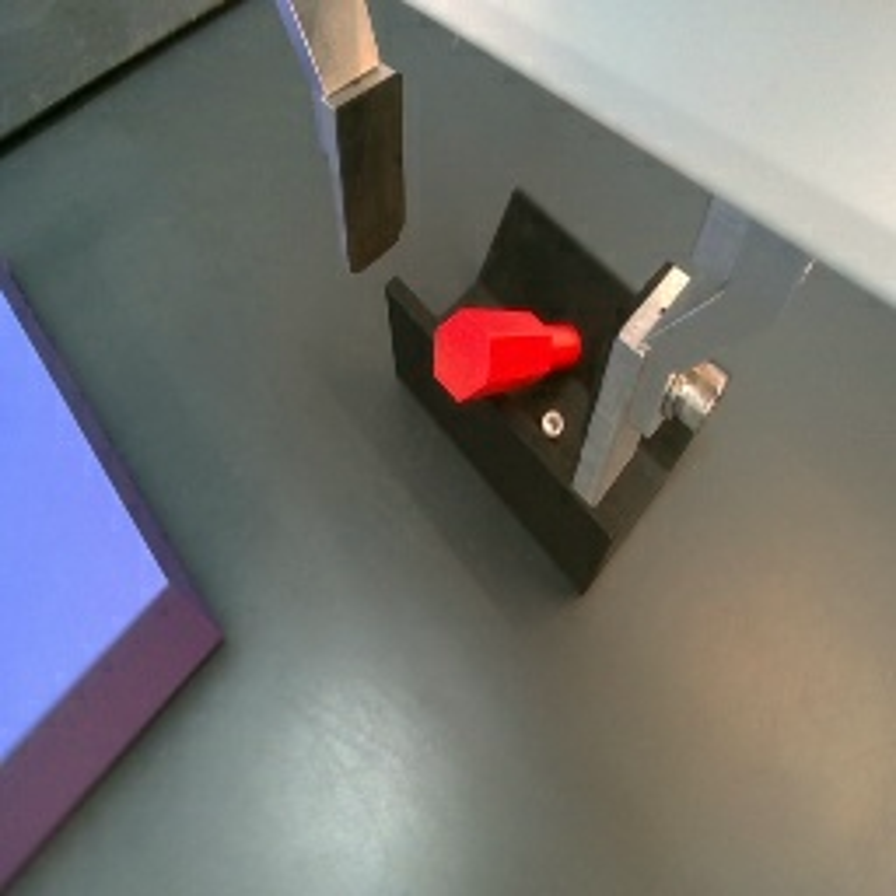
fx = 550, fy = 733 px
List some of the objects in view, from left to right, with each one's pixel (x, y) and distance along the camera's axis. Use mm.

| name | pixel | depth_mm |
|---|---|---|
| blue purple box | [103, 624] | 174 |
| red hexagonal peg | [481, 351] | 175 |
| black angled bracket | [530, 442] | 202 |

